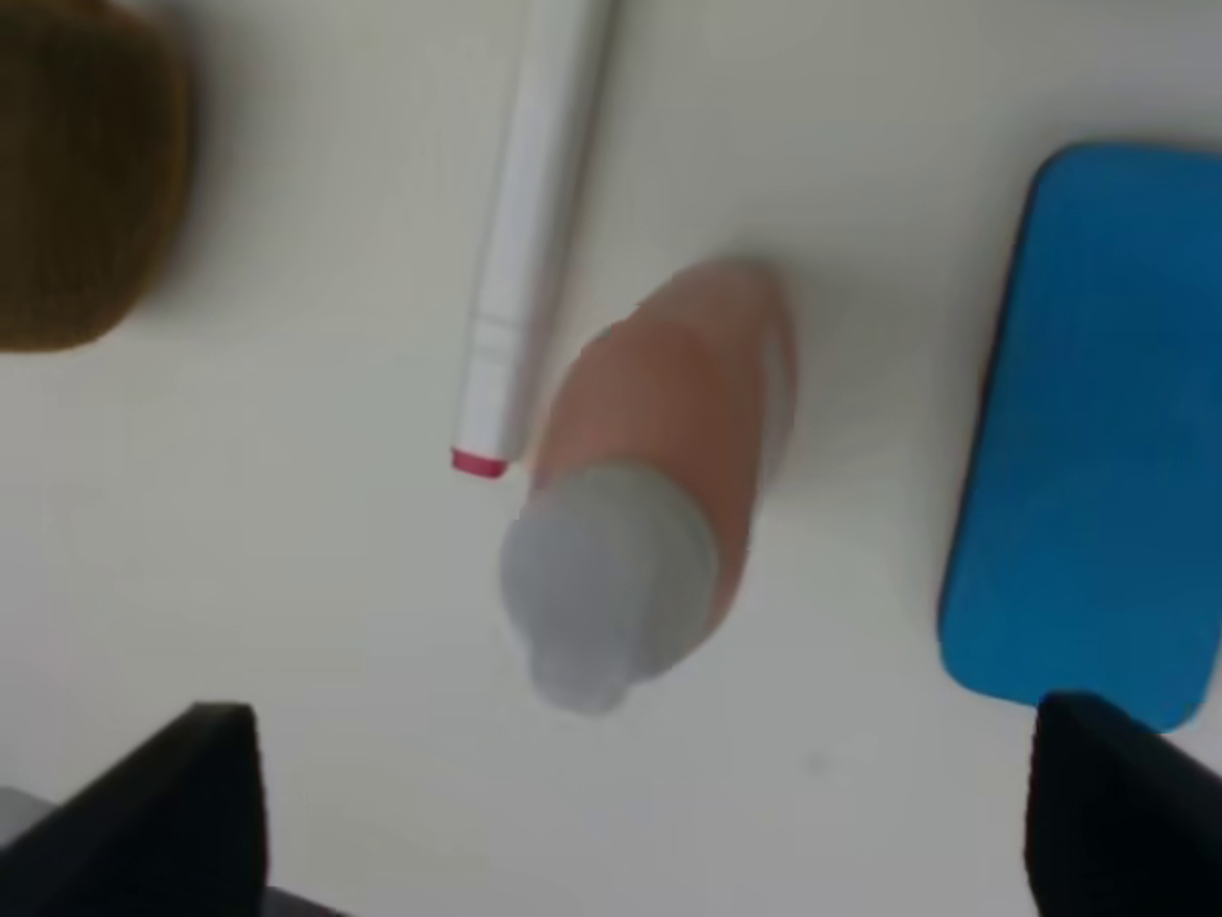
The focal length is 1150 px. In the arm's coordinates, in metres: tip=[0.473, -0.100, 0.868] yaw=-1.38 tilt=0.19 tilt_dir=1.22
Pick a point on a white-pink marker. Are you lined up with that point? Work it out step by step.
White-pink marker: at (539, 213)
Going straight down, the gripper lands at: (678, 660)
Offset right in the image ~ -0.040 m
Offset up in the image ~ 0.044 m
Image right, in the arm's axes = (cos(yaw), sin(yaw)) = (cos(-1.38), sin(-1.38)) = (0.190, -0.982)
Image up, in the arm's axes = (-sin(yaw), cos(yaw)) = (0.982, 0.190)
Move = offset right * image right + offset up * image up = -0.040 * (0.190, -0.982) + 0.044 * (0.982, 0.190) = (0.036, 0.048) m
Goal = tip + move = (0.473, -0.100) + (0.036, 0.048) = (0.509, -0.052) m
Length of the move = sqrt(0.036**2 + 0.048**2) = 0.060 m
Lined up (within 0.02 m)? 0.060 >= 0.02, so no
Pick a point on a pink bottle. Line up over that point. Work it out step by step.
Pink bottle: at (659, 449)
Going straight down, the gripper lands at: (678, 660)
Offset right in the image ~ -0.005 m
Offset up in the image ~ 0.020 m
Image right, in the arm's axes = (cos(yaw), sin(yaw)) = (cos(-1.38), sin(-1.38)) = (0.190, -0.982)
Image up, in the arm's axes = (-sin(yaw), cos(yaw)) = (0.982, 0.190)
Move = offset right * image right + offset up * image up = -0.005 * (0.190, -0.982) + 0.020 * (0.982, 0.190) = (0.019, 0.009) m
Goal = tip + move = (0.473, -0.100) + (0.019, 0.009) = (0.492, -0.091) m
Length of the move = sqrt(0.019**2 + 0.009**2) = 0.021 m
Lined up already (within 0.02 m)? 0.021 >= 0.02, so no
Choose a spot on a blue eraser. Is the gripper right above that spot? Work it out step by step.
Blue eraser: at (1087, 518)
Going straight down, the gripper lands at: (678, 660)
Offset right in the image ~ 0.068 m
Offset up in the image ~ -0.010 m (measured parallel to the ground, though from here the point appears above the landing spot)
Image right, in the arm's axes = (cos(yaw), sin(yaw)) = (cos(-1.38), sin(-1.38)) = (0.190, -0.982)
Image up, in the arm's axes = (-sin(yaw), cos(yaw)) = (0.982, 0.190)
Move = offset right * image right + offset up * image up = 0.068 * (0.190, -0.982) + (-0.010) * (0.982, 0.190) = (0.003, -0.069) m
Goal = tip + move = (0.473, -0.100) + (0.003, -0.069) = (0.476, -0.169) m
Length of the move = sqrt(0.003**2 + (-0.069)**2) = 0.069 m
Lined up (within 0.02 m)? 0.069 >= 0.02, so no
